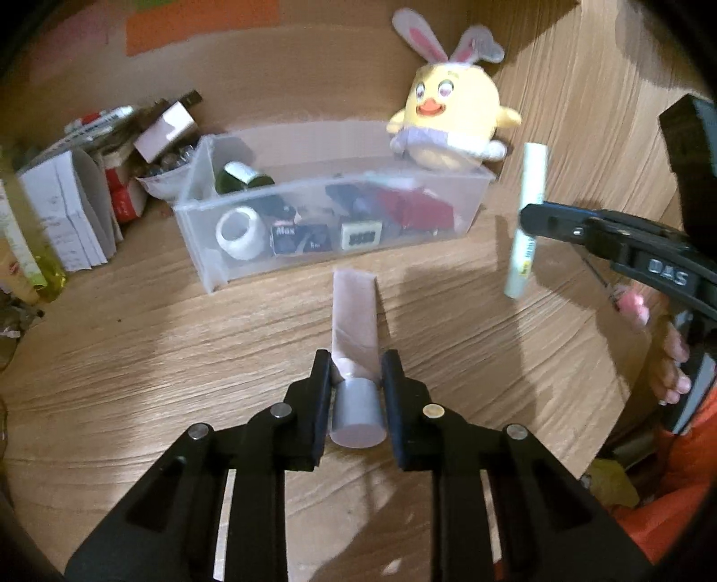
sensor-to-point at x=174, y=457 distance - 5.2 centimeters
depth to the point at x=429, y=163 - 29.9 centimeters
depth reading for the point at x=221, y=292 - 19.4 centimeters
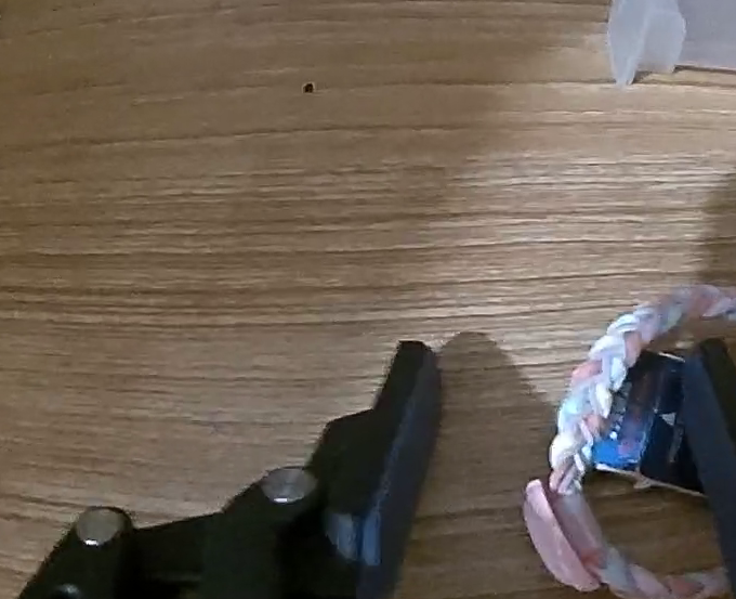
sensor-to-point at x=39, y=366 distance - 14.7 centimeters
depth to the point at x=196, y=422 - 13.7 centimeters
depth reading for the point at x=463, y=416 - 13.1 centimeters
